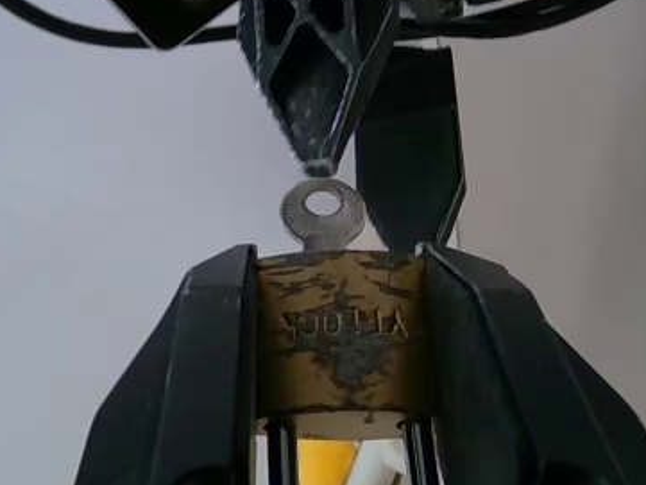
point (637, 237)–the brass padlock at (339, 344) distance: 21.8 centimetres
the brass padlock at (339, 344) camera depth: 8.8 centimetres
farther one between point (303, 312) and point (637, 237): point (637, 237)
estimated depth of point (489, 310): 7.6 centimetres
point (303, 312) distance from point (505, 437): 3.2 centimetres
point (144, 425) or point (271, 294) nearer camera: point (144, 425)
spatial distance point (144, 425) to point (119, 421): 0.3 centimetres
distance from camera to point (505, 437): 6.5 centimetres
